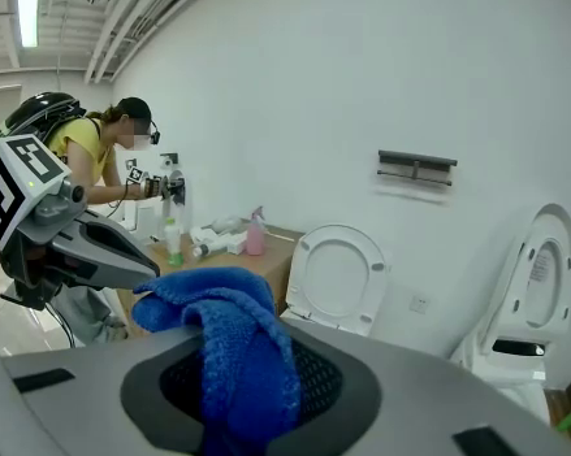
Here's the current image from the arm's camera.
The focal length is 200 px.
[INFO] range the blue cloth at pixel (237, 365) to pixel (285, 347): 22 millimetres
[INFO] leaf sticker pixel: not in this picture
